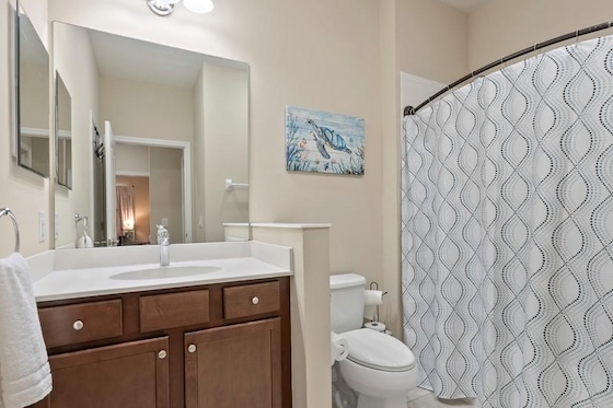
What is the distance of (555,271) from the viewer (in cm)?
143

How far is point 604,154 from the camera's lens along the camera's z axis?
1.30 m

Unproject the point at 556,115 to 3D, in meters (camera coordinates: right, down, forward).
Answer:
(1.10, -0.39, 1.44)

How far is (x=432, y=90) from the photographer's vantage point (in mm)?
2379

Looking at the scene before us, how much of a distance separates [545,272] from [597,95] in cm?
76

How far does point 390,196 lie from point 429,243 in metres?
0.43

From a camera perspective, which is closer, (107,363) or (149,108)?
(107,363)

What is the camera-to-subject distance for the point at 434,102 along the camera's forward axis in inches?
81.9

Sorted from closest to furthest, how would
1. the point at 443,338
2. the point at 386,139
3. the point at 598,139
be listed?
the point at 598,139
the point at 443,338
the point at 386,139

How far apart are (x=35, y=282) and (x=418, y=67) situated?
252 cm

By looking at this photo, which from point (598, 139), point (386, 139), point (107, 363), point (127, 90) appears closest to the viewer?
point (107, 363)

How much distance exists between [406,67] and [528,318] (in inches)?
67.8

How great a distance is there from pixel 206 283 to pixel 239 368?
14.7 inches

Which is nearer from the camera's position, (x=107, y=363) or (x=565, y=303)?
(x=107, y=363)

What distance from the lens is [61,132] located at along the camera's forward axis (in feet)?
4.68

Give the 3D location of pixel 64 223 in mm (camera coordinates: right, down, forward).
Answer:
(-1123, 93, 1414)

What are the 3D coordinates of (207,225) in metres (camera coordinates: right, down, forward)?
(-0.56, 0.13, 1.75)

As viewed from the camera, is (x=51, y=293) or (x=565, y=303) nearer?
(x=51, y=293)

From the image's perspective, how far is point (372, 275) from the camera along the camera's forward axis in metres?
2.25

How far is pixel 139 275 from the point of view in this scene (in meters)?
1.42

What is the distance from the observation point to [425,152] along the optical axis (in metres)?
2.07

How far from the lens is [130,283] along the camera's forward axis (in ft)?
3.64

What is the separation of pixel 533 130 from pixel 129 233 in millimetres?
2034
